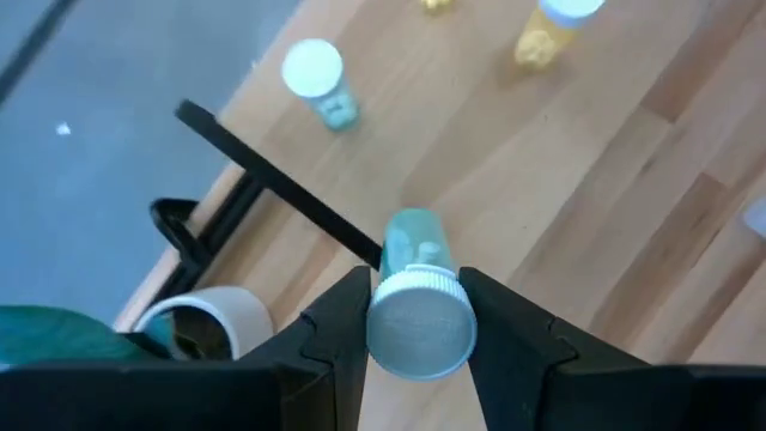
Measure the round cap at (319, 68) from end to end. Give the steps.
Actual size ≈ 2.7 cm
Endpoints: (281, 68), (342, 68)
Apparent size = 342 - 281 = 61 px
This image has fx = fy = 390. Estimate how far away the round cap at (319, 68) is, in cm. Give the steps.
Depth = focal length * actual size / apparent size = 390 * 2.7 / 61 = 17.3 cm
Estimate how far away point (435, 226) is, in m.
0.142
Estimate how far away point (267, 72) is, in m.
0.233
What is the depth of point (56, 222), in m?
1.309
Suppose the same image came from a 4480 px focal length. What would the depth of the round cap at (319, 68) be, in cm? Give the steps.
Depth = focal length * actual size / apparent size = 4480 * 2.7 / 61 = 198.3 cm
